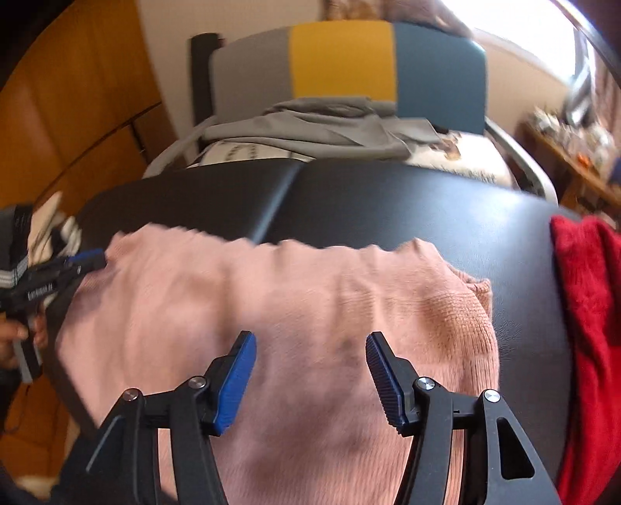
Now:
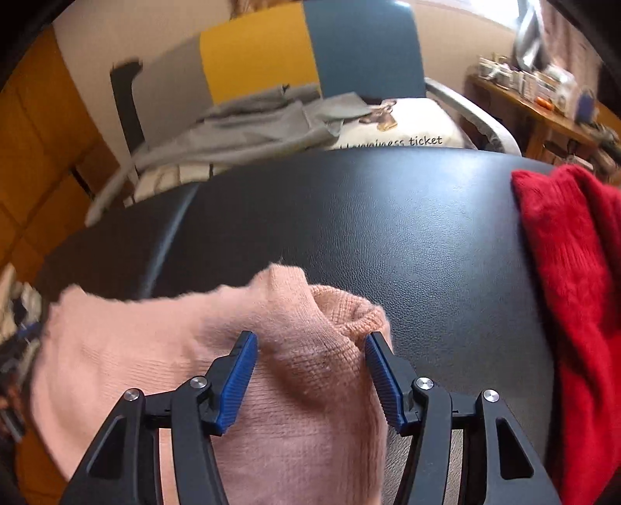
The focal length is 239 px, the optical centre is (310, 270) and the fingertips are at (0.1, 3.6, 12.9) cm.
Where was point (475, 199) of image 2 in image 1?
[520, 230]
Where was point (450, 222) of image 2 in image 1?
[498, 242]
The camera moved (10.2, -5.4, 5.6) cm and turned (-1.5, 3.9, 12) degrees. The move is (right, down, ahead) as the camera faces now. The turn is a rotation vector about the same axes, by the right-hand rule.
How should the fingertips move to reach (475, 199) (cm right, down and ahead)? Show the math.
Same point in image 1: (520, 230)
Lens distortion: too large to triangulate
Estimated depth ≈ 22.5 cm
Right of the camera ≈ 19.7 cm
Down from the camera ≈ -8.5 cm
From the fingertips = (right, down, depth) - fingertips = (19.7, -8.5, 22.5) - (0.1, 3.6, 12.9) = (19.6, -12.1, 9.6) cm
Between the fingers? no
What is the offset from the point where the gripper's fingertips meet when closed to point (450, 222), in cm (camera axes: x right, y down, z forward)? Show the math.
Same point in image 1: (498, 242)
Lens distortion: too large to triangulate
Estimated depth ≈ 21.5 cm
Right of the camera ≈ 14.6 cm
Down from the camera ≈ -5.0 cm
From the fingertips = (right, down, depth) - fingertips = (14.6, -5.0, 21.5) - (0.1, 3.6, 12.9) = (14.5, -8.6, 8.6) cm
Between the fingers? no
